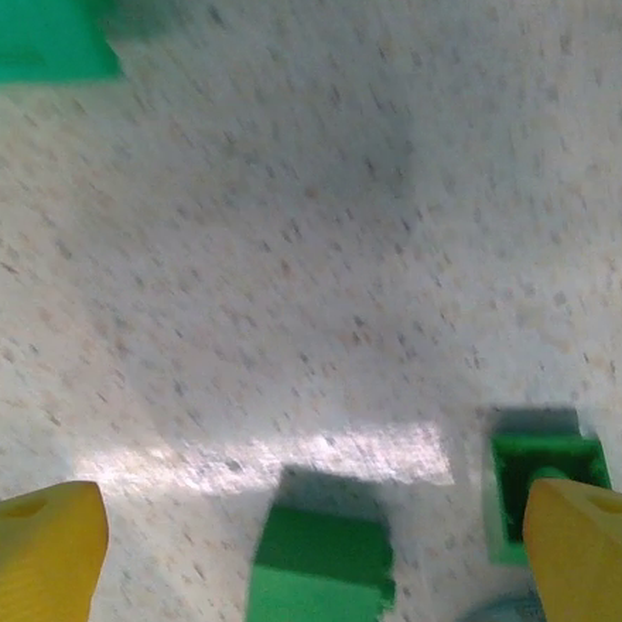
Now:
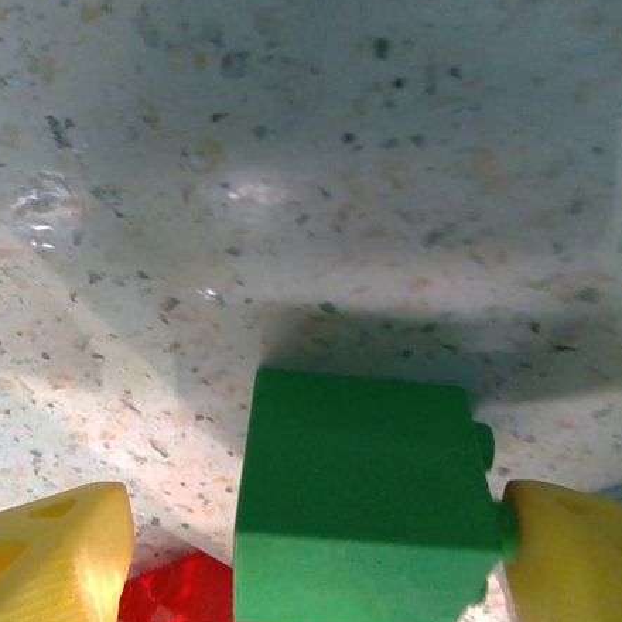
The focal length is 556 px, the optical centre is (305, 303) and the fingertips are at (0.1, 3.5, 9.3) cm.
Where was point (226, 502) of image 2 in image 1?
[235, 619]
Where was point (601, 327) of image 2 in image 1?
[429, 484]
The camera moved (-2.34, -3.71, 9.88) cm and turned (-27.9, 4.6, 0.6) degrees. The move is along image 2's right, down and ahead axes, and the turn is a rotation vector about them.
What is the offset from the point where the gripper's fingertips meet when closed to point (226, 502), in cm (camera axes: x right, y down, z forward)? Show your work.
Same point in image 1: (235, 619)
Lens distortion: small
With the camera's turn undone = (235, 619) rotated by (27.9, -4.6, -0.6) degrees = (202, 322)
Disparity in y = 322 - 502 = -180 px
Pixels from centre = 322 - 303 = 19 px
Depth = (focal length * move down - pixels from centre * move ahead) / disparity = (556 * (-3.71) - 19 * 9.88) / (-180) = (-2062.76 - 187.72) / (-180) = -2250.48 / (-180) = 12.5 cm
Right of the camera = (x - centre x) * depth / focal length = (226 - 305) * 12.5 / 556 = -1.8 cm
Down from the camera = (y - centre y) * depth / focal length = (502 - 303) * 12.5 / 556 = 4.5 cm
From the fingertips = (right, down, depth) - fingertips = (-1.8, 4.5, 12.5) - (0.1, 3.5, 9.3) = (-1.9, 1.0, 3.2) cm
Between the fingers? no
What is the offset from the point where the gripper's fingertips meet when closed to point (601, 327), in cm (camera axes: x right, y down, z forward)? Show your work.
Same point in image 1: (429, 484)
Lens distortion: small
With the camera's turn undone = (429, 484) rotated by (27.9, -4.6, -0.6) degrees = (379, 205)
Disparity in x = 379 - 601 = -222 px
Pixels from centre = 379 - 305 = 74 px
Depth = (focal length * move right - pixels from centre * move ahead) / disparity = (556 * (-2.34) - 74 * 9.88) / (-222) = (-1301.04 - 731.12) / (-222) = -2032.16 / (-222) = 9.2 cm
Right of the camera = (x - centre x) * depth / focal length = (601 - 305) * 9.2 / 556 = 4.9 cm
Down from the camera = (y - centre y) * depth / focal length = (327 - 303) * 9.2 / 556 = 0.4 cm
From the fingertips = (right, down, depth) - fingertips = (4.9, 0.4, 9.2) - (0.1, 3.5, 9.3) = (4.8, -3.1, -0.1) cm
Between the fingers? no
